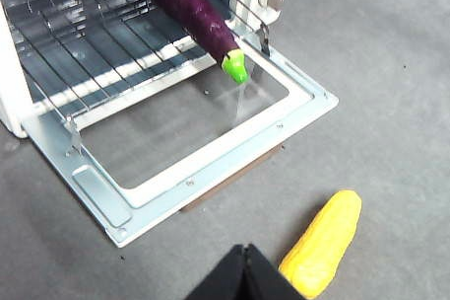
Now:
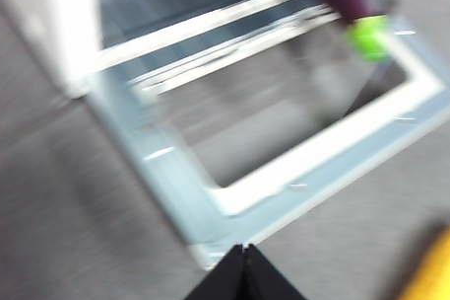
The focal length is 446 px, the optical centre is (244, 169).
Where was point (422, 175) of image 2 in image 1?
[311, 168]
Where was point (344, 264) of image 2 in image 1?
[243, 242]
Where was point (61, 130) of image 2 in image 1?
[13, 166]
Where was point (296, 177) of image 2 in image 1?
[189, 174]
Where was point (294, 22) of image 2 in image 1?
[191, 65]
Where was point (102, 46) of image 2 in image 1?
[36, 100]
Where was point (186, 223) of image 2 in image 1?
[99, 214]
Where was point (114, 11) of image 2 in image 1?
[49, 74]
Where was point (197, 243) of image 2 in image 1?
[107, 227]
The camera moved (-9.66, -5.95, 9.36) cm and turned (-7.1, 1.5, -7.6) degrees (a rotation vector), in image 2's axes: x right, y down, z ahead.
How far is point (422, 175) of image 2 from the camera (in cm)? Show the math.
Same point in image 1: (311, 168)
Lens distortion: small
Corrected for the turn = (311, 168) rotated by (7.1, -1.5, 7.6) degrees = (303, 121)
Shift in x = 303 - 422 = -119 px
Pixels from centre = 303 - 244 = 59 px
Depth = (focal length * move right - pixels from centre * move ahead) / shift = (446 * (-9.66) - 59 * 9.36) / (-119) = (-4308.36 - 552.24) / (-119) = -4860.6 / (-119) = 40.8 cm
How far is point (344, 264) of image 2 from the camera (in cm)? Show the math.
Same point in image 1: (243, 242)
Lens distortion: small
Corrected for the turn = (243, 242) rotated by (7.1, -1.5, 7.6) degrees = (226, 185)
Shift in x = 226 - 344 = -118 px
Pixels from centre = 226 - 244 = -18 px
Depth = (focal length * move right - pixels from centre * move ahead) / shift = (446 * (-9.66) - (-18) * 9.36) / (-118) = (-4308.36 - (-168.48)) / (-118) = -4139.88 / (-118) = 35.1 cm
